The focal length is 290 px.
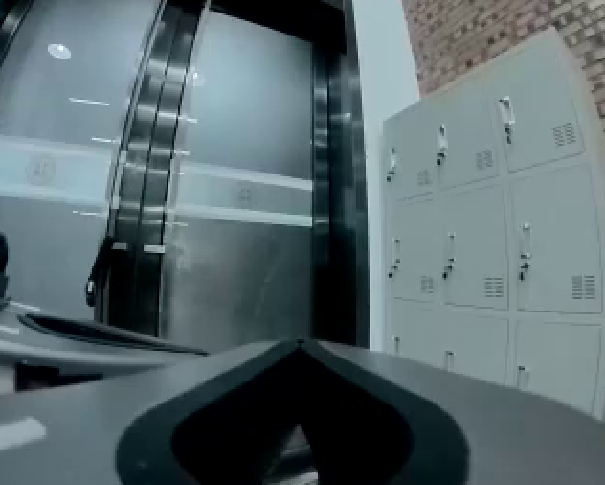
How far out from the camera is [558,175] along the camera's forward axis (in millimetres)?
671

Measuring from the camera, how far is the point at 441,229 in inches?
42.22

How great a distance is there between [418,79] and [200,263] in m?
1.743

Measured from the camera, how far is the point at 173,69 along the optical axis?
1153 millimetres

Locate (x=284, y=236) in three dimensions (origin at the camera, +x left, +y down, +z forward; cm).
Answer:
(8.7, -2.6, 137.1)

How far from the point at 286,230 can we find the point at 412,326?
712 millimetres

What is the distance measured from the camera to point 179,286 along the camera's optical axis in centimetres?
114.4

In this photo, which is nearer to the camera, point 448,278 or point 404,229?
point 448,278

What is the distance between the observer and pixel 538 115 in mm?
706

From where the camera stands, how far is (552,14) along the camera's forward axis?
0.839 m

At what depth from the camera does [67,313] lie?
936mm

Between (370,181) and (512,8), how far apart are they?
124.9cm

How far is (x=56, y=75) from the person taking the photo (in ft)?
2.959

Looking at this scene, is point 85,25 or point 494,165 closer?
point 494,165

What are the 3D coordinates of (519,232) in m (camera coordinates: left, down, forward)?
(-0.689, -0.012, 0.791)

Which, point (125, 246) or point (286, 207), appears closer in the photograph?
point (125, 246)

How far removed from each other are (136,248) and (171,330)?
0.357m

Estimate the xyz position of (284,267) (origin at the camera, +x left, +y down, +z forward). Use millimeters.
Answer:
(85, 118, 1361)

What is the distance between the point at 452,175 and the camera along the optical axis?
102.3cm

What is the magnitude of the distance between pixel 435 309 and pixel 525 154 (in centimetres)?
65.7

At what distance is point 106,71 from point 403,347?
5.867ft
